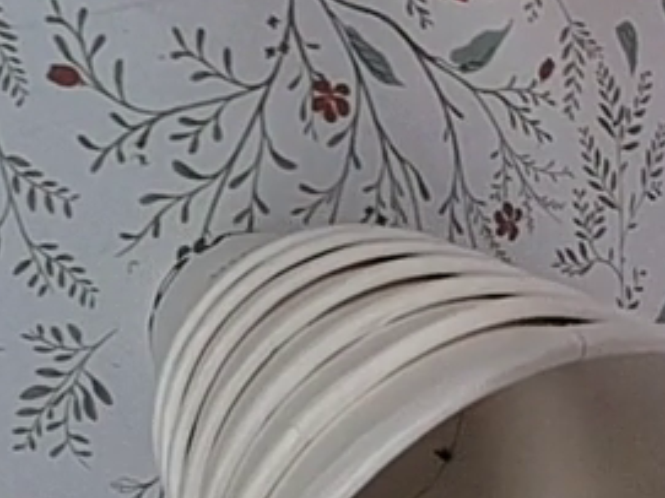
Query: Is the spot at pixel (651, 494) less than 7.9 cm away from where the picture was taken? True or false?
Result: False
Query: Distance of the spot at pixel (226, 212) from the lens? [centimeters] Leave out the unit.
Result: 28.7
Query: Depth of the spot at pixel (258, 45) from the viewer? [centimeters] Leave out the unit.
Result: 28.2
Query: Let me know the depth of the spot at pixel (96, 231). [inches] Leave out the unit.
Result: 10.7
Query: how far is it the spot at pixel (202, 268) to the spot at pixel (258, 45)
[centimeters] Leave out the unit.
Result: 7.9
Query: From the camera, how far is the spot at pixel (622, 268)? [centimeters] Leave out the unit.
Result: 35.9
